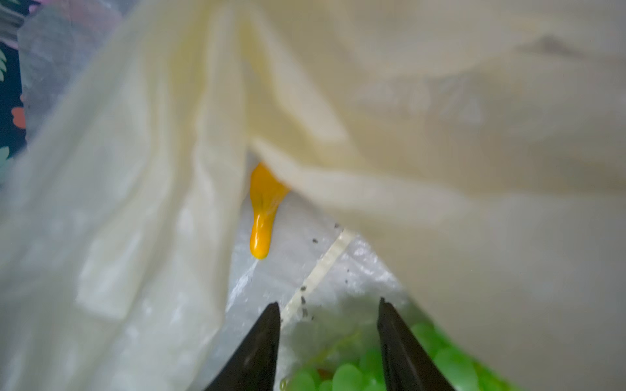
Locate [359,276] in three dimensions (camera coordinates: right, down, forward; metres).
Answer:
(0.022, 0.055, 0.148)

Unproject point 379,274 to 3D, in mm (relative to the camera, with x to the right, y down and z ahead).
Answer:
(34, 52, 143)

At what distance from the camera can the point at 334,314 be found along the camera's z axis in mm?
155

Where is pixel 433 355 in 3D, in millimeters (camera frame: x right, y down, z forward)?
(57, 84, 117)

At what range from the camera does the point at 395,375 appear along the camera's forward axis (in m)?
0.079

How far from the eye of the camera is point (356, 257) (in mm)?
149

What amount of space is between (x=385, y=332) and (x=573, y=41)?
156mm

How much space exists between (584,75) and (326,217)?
15.0cm

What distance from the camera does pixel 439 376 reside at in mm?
61

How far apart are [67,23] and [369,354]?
451mm

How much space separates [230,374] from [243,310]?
5.49 inches

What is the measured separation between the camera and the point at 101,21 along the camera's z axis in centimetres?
23.0

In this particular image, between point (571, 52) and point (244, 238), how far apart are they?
22.3cm

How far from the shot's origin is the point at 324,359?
15.9 cm

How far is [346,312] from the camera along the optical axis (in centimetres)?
15.2

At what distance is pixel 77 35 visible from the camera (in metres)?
0.249

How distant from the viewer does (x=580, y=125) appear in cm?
10.5
